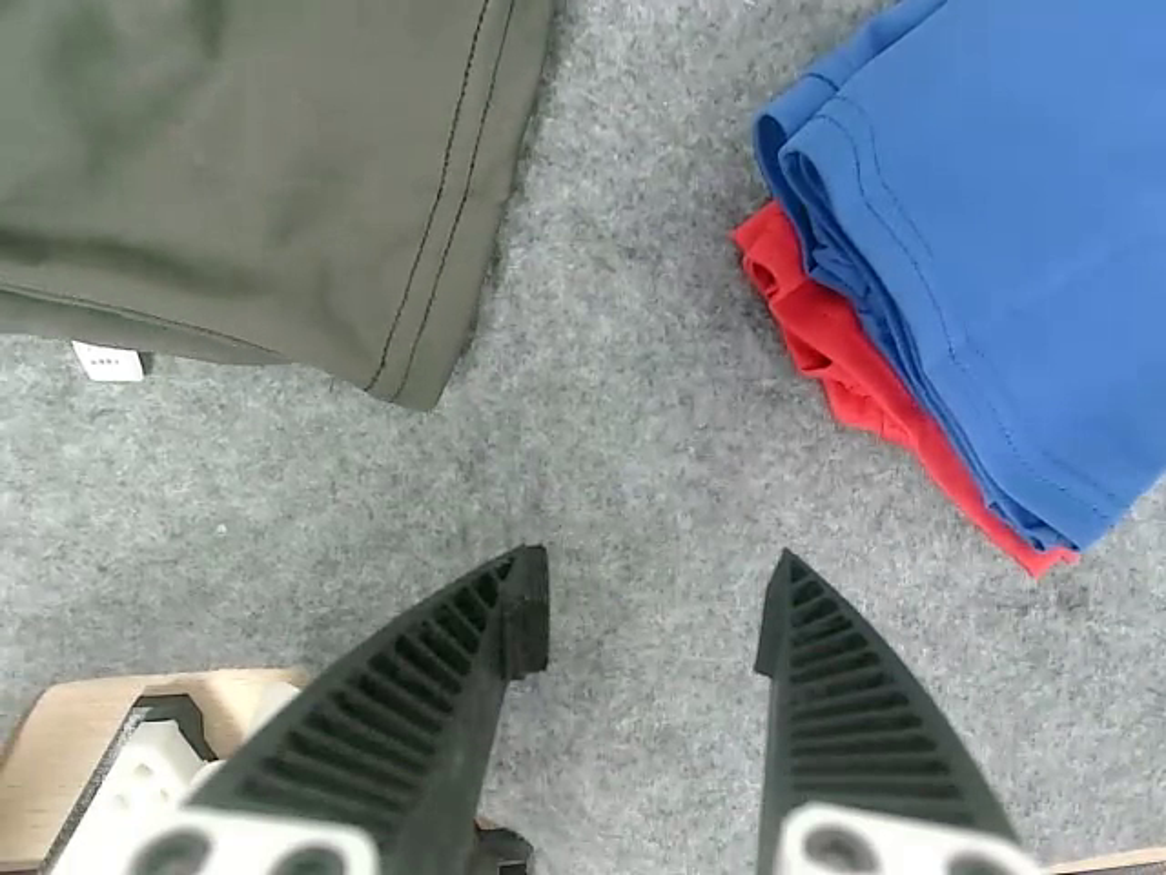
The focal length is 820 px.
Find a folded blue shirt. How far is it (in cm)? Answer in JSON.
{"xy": [1021, 239], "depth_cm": 22.4}
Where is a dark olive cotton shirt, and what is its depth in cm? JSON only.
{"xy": [239, 164], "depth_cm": 21.8}
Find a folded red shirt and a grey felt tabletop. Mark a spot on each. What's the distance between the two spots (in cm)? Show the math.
Folded red shirt: at (820, 336), depth ≈ 23.4 cm
Grey felt tabletop: at (620, 403), depth ≈ 24.1 cm
Offset in the image plane ≈ 6.0 cm
Depth offset = 24.1 − 23.4 = 0.7 cm
Straight-line distance = √(offset in the image plane² + depth offset²) = √(6.0² + 0.7²) = 6.0 cm
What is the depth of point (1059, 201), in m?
0.225
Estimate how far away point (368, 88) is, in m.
0.221
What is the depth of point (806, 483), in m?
0.258
